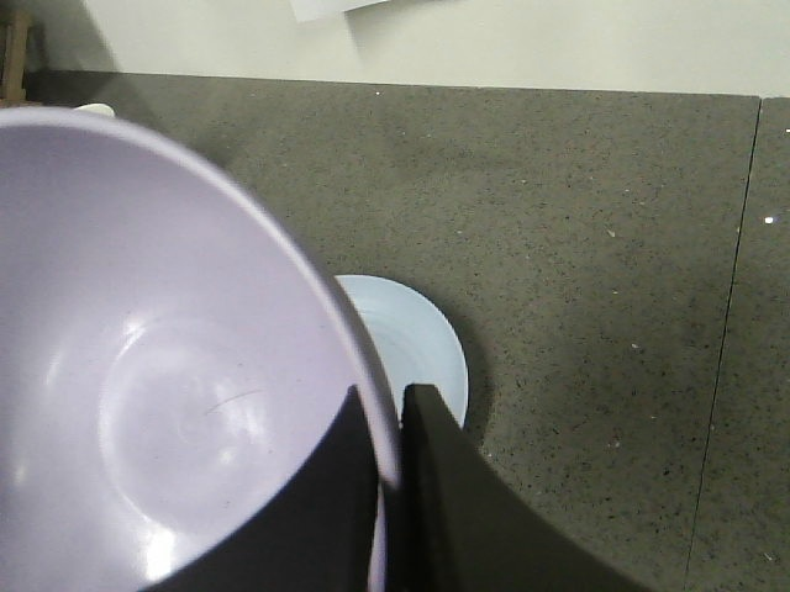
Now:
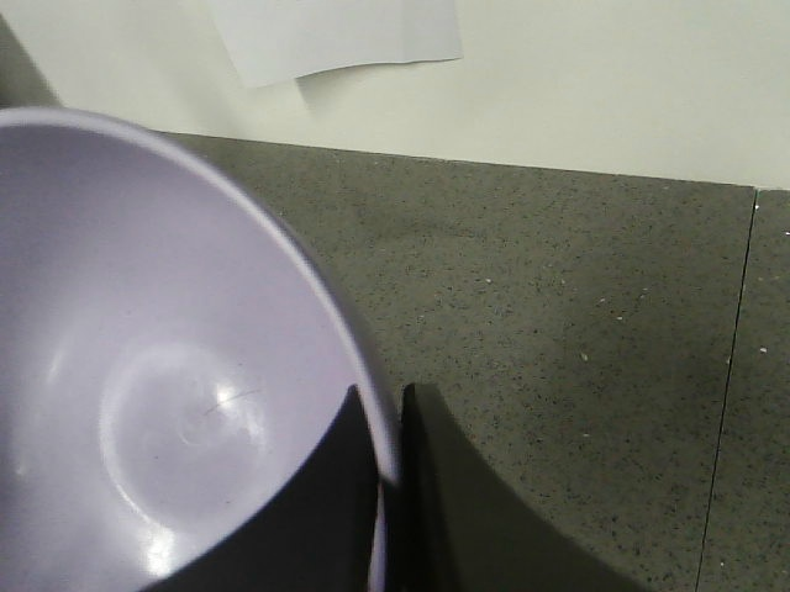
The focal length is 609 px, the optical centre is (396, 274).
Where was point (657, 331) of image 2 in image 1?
[674, 212]
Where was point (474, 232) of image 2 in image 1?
[508, 144]
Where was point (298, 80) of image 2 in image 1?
[347, 14]
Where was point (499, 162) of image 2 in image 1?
[528, 87]
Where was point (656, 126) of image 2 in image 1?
[672, 42]
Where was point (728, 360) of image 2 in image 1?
[737, 230]
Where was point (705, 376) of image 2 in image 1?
[717, 243]
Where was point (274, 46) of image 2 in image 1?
out of view
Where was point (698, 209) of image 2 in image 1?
[709, 116]
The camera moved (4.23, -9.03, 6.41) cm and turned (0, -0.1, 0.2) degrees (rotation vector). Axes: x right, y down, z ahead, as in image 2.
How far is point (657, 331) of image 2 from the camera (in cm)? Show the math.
Match in image 1: (674, 212)
Lens distortion: small
Corrected for the turn = (674, 212) rotated by (0, 0.1, -0.2) degrees = (675, 211)
Shift in y = 211 - 331 = -120 px
Pixels from centre = 211 - 274 = -63 px
Depth = (focal length * move down - pixels from centre * move ahead) / shift = (609 * (-9.03) - (-63) * 6.41) / (-120) = (-5499.27 - (-403.83)) / (-120) = -5095.44 / (-120) = 42.5 cm
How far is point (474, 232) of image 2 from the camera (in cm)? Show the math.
Match in image 1: (508, 144)
Lens distortion: small
Corrected for the turn = (508, 144) rotated by (0, 0.1, -0.2) degrees = (509, 144)
Shift in y = 144 - 232 = -88 px
Pixels from centre = 144 - 274 = -130 px
Depth = (focal length * move down - pixels from centre * move ahead) / shift = (609 * (-9.03) - (-130) * 6.41) / (-88) = (-5499.27 - (-833.3)) / (-88) = -4665.97 / (-88) = 53.0 cm
